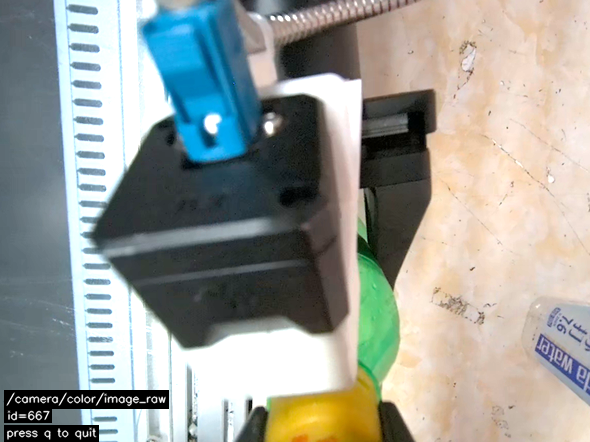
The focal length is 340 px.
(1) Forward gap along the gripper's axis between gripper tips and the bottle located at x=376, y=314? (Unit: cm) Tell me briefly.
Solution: The bottle located at x=376, y=314: 4.0 centimetres.
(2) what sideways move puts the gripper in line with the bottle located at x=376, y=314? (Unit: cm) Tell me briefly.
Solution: Should be 1.9 centimetres right.
